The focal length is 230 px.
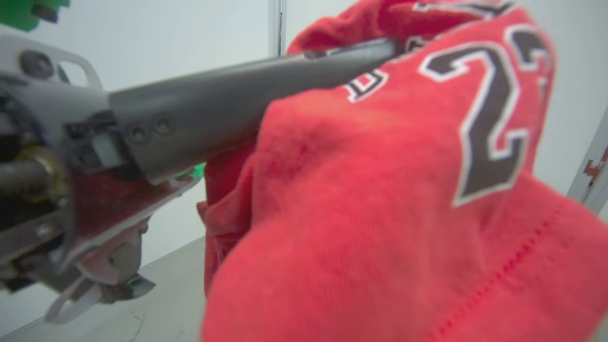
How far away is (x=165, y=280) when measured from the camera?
2.398ft

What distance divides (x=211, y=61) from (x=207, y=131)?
727 mm

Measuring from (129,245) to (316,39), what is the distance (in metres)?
0.12

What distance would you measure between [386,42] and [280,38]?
36.76 inches

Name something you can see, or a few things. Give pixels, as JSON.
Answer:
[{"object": "jersey", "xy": [380, 213]}]

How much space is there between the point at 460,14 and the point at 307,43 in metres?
0.05

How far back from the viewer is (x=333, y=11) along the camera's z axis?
0.75 meters

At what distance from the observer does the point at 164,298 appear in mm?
673

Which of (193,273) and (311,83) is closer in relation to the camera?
(311,83)

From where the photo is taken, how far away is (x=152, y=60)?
552mm

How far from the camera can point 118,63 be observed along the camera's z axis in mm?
501

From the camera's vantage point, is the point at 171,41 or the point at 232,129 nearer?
the point at 232,129

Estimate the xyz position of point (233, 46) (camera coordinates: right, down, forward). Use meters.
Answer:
(-0.216, -0.386, 0.719)

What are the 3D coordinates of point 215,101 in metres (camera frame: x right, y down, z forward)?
(-0.023, -0.018, 0.060)

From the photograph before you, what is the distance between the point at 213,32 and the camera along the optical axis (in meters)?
0.66

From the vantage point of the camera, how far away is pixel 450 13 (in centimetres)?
6.5

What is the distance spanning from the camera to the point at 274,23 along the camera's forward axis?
0.83 m

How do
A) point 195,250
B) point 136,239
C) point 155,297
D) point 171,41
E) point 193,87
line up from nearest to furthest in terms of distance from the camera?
point 193,87 < point 136,239 < point 171,41 < point 155,297 < point 195,250
